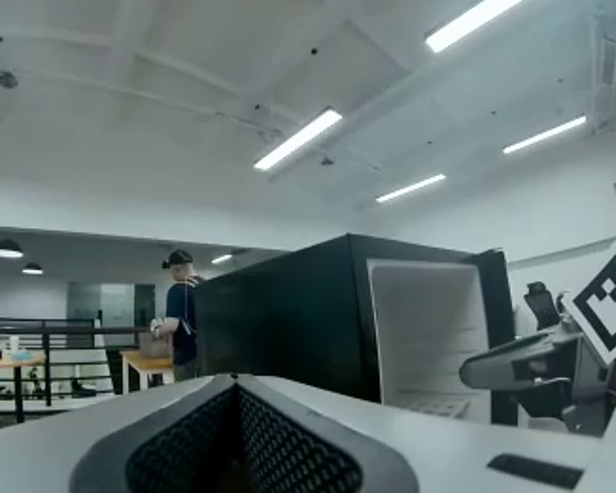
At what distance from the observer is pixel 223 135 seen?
379.4 centimetres

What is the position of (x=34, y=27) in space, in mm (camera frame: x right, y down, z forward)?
(-2408, -2137, 1469)

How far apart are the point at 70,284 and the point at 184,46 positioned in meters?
3.832

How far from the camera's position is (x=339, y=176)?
5294 mm

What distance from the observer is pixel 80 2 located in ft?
4.922

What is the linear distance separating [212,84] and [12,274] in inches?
161.67

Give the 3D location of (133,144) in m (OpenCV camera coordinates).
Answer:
(-2.311, -1.418, 3.254)

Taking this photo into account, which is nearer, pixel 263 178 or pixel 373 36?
pixel 373 36

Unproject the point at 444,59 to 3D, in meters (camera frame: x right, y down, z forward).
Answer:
(1.621, -2.021, 2.857)

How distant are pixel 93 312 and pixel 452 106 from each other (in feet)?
20.076

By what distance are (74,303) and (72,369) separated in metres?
1.236

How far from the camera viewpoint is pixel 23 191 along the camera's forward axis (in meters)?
2.235

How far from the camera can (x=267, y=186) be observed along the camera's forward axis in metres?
4.796

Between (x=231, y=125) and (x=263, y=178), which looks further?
(x=263, y=178)

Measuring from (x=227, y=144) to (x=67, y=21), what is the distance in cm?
268.0

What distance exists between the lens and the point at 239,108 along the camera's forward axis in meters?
3.416

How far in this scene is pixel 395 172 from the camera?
531.6 cm

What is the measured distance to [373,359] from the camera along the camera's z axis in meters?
0.248

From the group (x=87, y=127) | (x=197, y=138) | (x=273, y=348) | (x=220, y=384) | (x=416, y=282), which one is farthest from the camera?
(x=197, y=138)

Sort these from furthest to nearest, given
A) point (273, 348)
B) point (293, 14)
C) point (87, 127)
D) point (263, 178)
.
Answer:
point (263, 178) > point (87, 127) > point (293, 14) > point (273, 348)

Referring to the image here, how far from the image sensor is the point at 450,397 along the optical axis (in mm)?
533

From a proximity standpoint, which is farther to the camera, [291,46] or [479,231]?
[479,231]

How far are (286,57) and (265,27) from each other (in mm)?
455
